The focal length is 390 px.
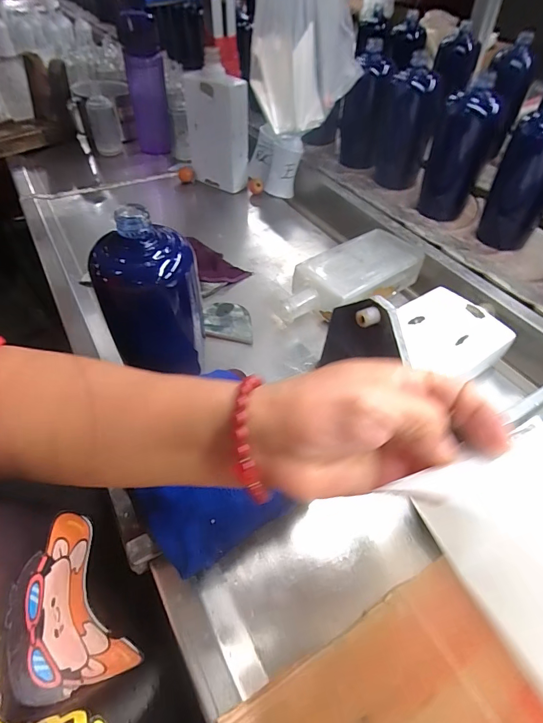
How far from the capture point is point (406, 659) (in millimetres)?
262

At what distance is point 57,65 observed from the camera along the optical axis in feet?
2.71

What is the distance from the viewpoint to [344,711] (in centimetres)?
24.4

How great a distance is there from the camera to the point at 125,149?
89.3cm

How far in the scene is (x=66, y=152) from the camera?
35.55 inches

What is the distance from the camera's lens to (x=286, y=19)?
48.6cm

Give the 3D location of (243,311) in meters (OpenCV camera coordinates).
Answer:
(-0.036, -0.063, 0.495)

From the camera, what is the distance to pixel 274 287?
0.55m

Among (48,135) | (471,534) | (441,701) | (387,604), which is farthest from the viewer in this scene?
(48,135)

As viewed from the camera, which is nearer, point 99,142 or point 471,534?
point 471,534

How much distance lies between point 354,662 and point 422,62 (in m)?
0.80

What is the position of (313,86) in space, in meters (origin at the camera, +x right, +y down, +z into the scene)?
(0.061, -0.396, 0.560)

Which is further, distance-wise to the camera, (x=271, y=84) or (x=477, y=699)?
(x=271, y=84)

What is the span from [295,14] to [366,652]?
664 mm

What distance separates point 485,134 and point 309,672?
67.7cm

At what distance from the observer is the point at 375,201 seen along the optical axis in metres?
0.68

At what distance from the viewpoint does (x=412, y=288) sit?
561 mm

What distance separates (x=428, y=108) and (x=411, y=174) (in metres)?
0.10

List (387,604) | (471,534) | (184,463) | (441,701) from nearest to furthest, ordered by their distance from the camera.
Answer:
(184,463) < (441,701) < (387,604) < (471,534)

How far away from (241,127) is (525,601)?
2.420 ft

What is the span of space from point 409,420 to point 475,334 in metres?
0.30

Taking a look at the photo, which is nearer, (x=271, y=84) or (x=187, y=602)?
(x=187, y=602)

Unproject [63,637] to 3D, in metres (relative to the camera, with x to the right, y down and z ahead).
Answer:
(-0.128, 0.170, 0.241)
